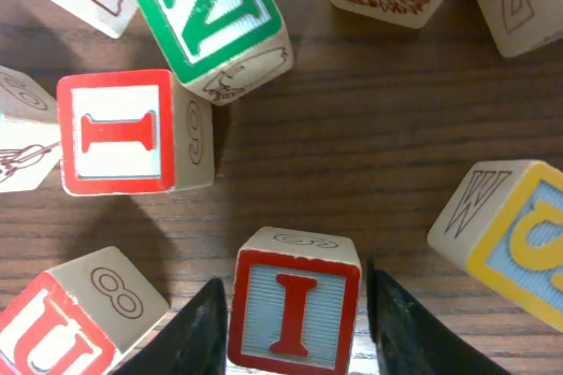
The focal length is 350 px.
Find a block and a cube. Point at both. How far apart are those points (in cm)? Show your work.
Block: at (530, 230), depth ≈ 7.7 cm
Cube: at (135, 121), depth ≈ 8.6 cm
Offset in the image plane ≈ 9.5 cm
Depth offset = 8.6 - 7.7 = 0.9 cm
Total distance = √(offset in the image plane² + depth offset²) = √(9.5² + 0.9²) = 9.5 cm
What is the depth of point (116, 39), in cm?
11.8
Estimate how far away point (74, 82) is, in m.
0.088
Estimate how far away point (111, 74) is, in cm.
8.7
